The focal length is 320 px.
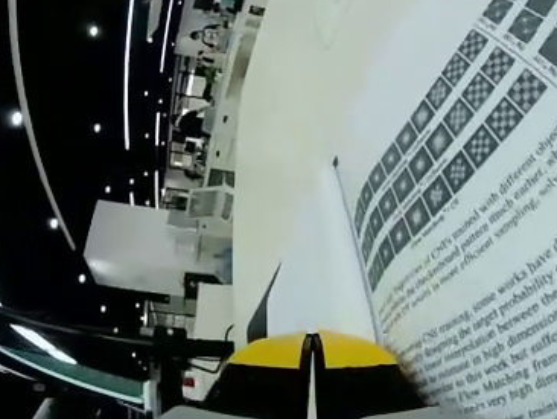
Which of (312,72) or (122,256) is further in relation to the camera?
(122,256)

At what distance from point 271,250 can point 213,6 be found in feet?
17.973

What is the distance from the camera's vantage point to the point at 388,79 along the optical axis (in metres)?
0.133

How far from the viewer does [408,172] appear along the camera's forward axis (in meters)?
0.111

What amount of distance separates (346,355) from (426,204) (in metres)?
0.056

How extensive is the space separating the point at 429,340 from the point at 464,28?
0.106 meters

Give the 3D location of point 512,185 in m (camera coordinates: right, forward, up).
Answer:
(0.060, 0.067, 0.006)

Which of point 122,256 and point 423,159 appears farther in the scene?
point 122,256

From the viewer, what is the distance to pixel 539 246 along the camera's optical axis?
5.7 centimetres

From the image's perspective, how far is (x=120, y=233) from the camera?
4145 mm

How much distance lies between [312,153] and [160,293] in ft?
15.731

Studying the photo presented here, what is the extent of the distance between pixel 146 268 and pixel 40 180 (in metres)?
1.874

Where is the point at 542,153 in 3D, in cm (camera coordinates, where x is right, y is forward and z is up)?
(6.4, 5.8, 1.3)

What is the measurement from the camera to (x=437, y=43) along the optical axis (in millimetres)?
98

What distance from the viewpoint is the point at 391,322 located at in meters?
0.112

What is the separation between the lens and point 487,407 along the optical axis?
5.9 centimetres

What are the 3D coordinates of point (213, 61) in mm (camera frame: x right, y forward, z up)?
(-1218, 5323, 2655)

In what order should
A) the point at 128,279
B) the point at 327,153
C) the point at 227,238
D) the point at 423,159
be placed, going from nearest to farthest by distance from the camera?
the point at 423,159
the point at 327,153
the point at 227,238
the point at 128,279

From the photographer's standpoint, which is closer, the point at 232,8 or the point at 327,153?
the point at 327,153

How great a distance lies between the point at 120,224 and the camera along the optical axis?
13.781ft

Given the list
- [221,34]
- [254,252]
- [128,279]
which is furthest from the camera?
[221,34]

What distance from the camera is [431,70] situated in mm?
102

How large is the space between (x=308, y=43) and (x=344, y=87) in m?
0.136
